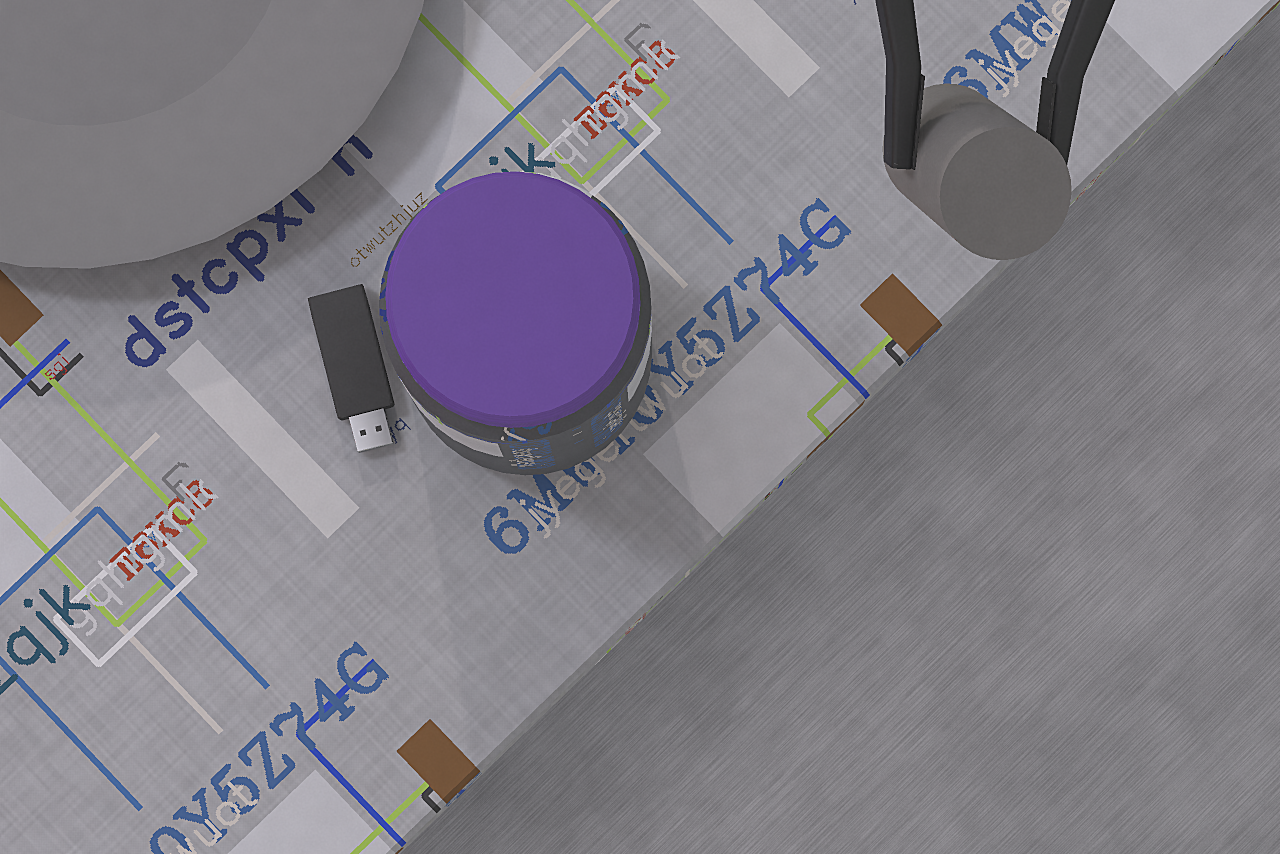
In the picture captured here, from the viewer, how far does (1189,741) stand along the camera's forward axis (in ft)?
7.039

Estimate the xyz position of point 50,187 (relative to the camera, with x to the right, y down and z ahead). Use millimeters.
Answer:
(-193, -78, 1215)

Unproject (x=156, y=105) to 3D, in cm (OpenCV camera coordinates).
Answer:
(-16.0, -10.6, 122.6)

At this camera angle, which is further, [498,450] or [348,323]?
[348,323]

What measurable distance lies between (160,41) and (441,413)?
20.3 cm

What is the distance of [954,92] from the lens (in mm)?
904

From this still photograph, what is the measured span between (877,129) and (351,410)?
7.75 inches

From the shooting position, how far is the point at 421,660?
1210mm

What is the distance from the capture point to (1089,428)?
2165 millimetres

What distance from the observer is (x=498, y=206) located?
108.9cm

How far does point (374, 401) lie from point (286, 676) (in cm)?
9.4

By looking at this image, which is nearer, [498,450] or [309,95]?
[498,450]

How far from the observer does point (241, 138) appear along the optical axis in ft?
3.988

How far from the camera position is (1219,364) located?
7.115ft

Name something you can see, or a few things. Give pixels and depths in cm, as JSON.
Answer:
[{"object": "plug", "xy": [354, 364], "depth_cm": 121.3}, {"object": "jar", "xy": [519, 321], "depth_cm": 108.6}]

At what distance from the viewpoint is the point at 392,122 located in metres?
1.229

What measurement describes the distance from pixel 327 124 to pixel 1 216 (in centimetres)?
11.0

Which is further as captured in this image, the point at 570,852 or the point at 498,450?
the point at 570,852
